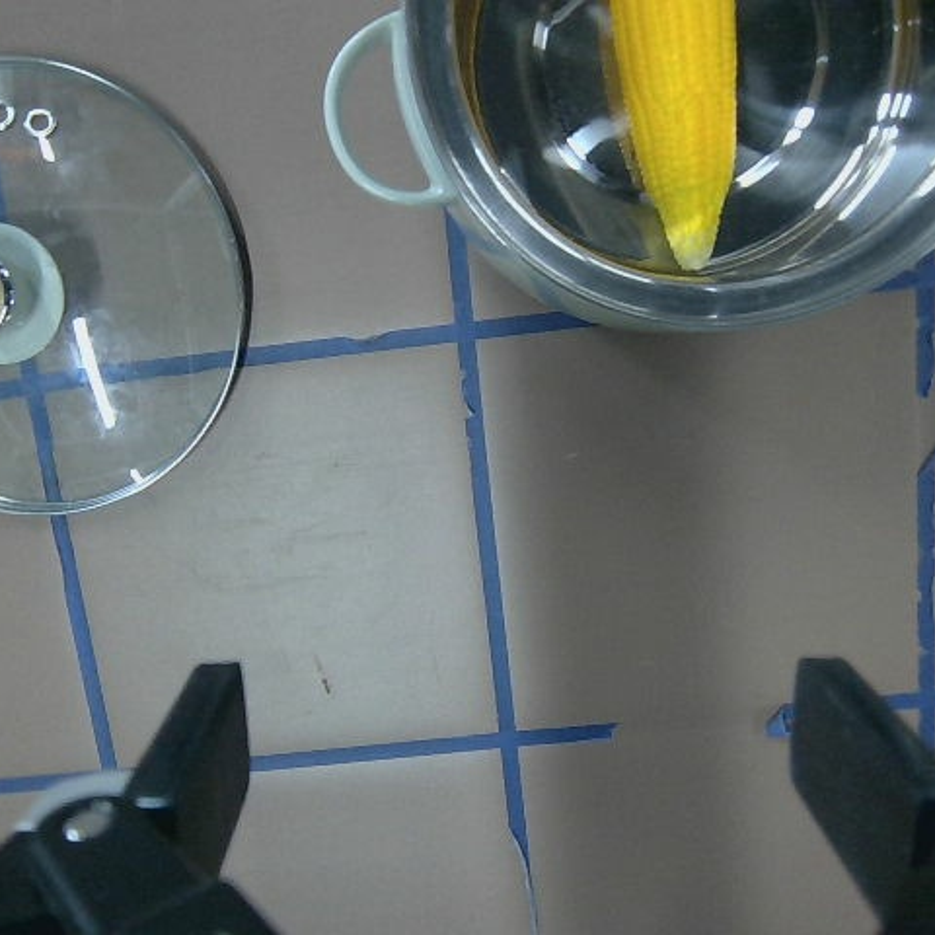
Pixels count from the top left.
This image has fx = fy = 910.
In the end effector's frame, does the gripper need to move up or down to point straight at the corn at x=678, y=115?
up

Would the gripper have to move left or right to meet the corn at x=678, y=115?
right

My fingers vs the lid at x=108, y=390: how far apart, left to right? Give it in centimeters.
left: 20.5 centimeters

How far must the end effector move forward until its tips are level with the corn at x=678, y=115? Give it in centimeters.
approx. 25.0 centimeters

